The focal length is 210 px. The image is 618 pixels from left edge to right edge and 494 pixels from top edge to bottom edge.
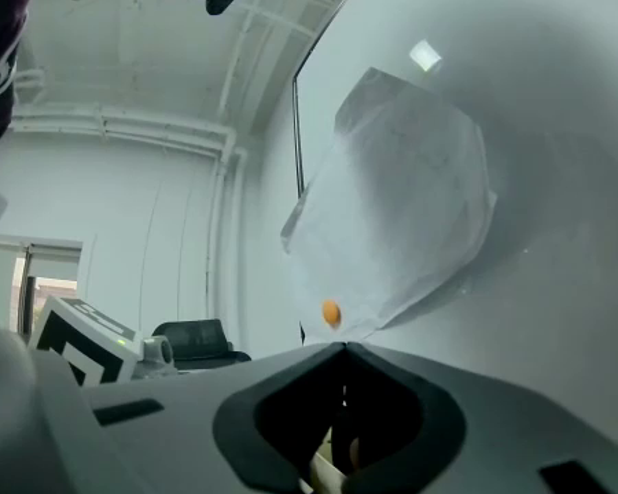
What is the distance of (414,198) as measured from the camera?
0.134 meters

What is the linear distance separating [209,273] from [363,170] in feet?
5.873

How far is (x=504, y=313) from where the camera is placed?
0.078 m

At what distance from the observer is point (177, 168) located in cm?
193.4

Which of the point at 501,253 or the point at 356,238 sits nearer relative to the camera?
the point at 501,253

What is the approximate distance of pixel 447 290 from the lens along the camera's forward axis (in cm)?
11.2

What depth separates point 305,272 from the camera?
301 millimetres

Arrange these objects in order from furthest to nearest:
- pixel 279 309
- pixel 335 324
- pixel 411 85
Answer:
pixel 279 309
pixel 335 324
pixel 411 85

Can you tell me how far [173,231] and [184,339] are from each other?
1.239m

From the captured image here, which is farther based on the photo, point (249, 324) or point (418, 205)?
point (249, 324)

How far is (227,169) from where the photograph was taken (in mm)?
2132

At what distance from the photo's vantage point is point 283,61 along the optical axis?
1757 mm

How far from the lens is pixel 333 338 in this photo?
0.234 metres

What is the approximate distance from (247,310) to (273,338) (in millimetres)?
422

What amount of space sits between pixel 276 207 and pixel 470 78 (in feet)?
5.132

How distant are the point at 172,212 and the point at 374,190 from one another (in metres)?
2.107

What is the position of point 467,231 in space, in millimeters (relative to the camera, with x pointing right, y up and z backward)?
(90, 9, -97)

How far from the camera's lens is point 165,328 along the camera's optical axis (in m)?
0.841

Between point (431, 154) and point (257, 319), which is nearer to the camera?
point (431, 154)

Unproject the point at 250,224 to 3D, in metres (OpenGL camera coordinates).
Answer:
(-0.588, 0.224, -2.071)

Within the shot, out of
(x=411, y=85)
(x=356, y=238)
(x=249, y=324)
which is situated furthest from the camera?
(x=249, y=324)

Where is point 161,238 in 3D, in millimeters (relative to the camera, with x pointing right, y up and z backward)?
(-1301, 71, -1675)

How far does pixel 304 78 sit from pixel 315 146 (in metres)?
0.257
